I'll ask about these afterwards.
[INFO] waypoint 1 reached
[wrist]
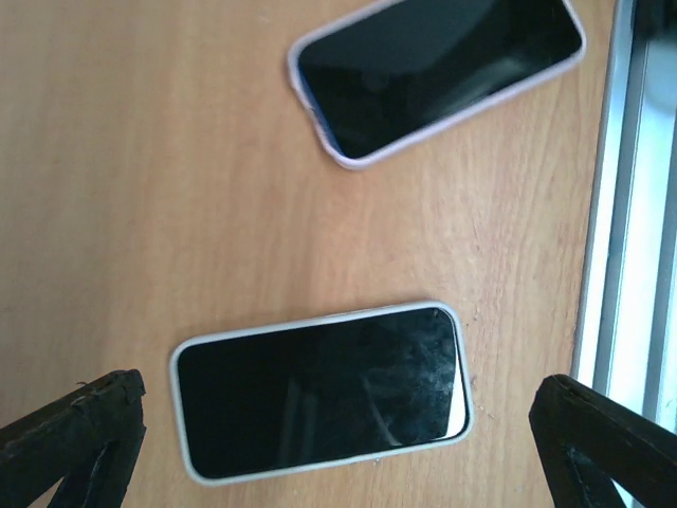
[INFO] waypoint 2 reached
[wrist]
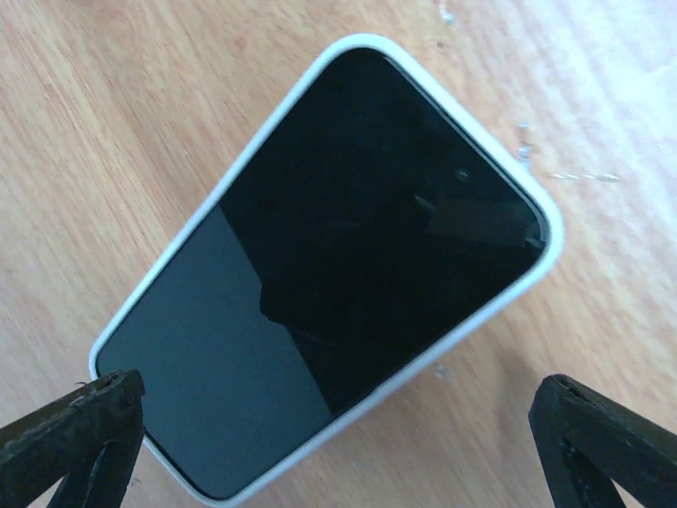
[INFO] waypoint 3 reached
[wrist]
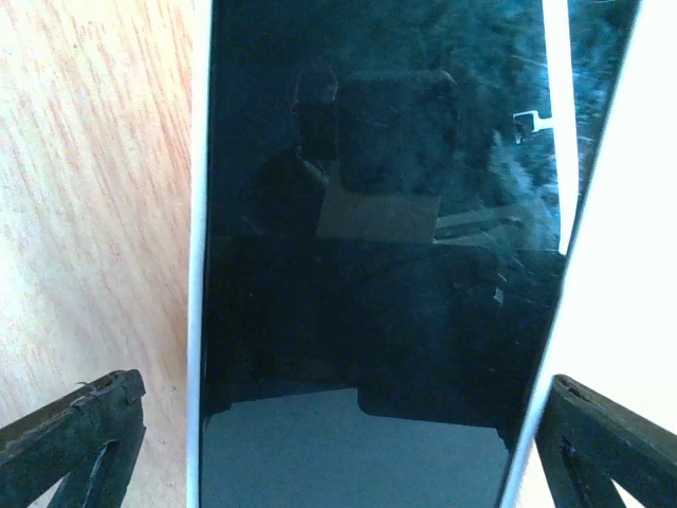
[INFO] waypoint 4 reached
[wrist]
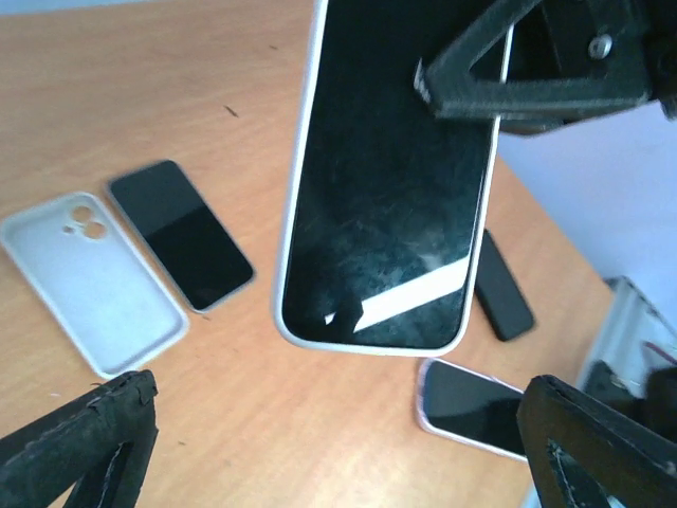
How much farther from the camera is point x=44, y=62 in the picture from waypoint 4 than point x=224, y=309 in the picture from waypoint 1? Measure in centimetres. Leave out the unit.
17.0
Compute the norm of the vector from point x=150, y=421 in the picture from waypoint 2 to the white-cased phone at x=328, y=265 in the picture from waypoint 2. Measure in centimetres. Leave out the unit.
9.9
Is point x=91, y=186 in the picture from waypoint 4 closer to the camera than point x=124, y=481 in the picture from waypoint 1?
No
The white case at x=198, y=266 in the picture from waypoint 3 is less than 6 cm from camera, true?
No
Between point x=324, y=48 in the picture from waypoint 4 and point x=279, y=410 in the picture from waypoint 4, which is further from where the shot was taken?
point x=279, y=410 in the picture from waypoint 4
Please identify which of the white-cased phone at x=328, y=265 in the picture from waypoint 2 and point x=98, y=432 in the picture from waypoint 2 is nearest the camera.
point x=98, y=432 in the picture from waypoint 2
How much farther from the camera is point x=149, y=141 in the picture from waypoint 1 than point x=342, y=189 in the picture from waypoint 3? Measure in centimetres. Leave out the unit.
14.0
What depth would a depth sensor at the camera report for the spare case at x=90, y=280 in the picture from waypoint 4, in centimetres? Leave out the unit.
32.7
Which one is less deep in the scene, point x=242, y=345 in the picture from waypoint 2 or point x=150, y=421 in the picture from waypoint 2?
point x=242, y=345 in the picture from waypoint 2
